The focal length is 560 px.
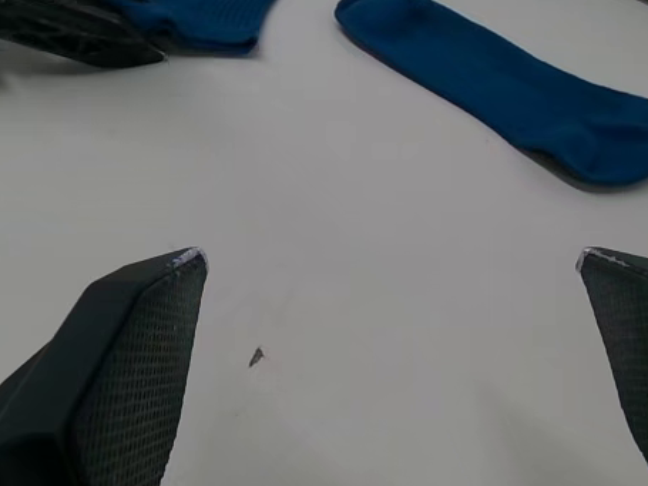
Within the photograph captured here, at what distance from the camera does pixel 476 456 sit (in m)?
0.15

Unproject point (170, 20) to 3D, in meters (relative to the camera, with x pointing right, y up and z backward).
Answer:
(-0.080, 0.115, -0.287)

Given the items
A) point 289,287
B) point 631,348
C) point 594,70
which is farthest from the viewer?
point 594,70

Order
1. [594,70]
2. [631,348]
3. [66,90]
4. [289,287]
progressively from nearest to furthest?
[631,348]
[289,287]
[66,90]
[594,70]

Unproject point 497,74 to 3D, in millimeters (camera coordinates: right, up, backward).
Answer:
(97, 94, -306)

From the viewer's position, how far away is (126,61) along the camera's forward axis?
27.0 cm

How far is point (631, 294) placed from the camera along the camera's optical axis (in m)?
0.09

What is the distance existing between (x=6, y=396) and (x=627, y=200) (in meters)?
0.25

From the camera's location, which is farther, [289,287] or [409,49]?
[409,49]

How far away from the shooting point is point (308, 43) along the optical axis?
31.3 cm

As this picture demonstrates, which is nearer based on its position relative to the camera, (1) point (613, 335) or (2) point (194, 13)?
(1) point (613, 335)

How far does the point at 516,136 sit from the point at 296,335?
157 millimetres

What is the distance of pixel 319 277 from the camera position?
197 millimetres

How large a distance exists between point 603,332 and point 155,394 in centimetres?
7.3

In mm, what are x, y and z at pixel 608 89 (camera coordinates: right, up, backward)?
(161, 87, -305)

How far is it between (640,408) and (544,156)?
7.87 inches

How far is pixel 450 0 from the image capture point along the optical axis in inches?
14.71

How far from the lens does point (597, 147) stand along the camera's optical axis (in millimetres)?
265

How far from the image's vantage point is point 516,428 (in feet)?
0.51

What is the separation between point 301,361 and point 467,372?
0.05m

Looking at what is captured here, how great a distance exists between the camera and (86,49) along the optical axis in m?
0.26

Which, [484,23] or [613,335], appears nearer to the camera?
[613,335]

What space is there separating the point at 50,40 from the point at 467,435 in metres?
0.24
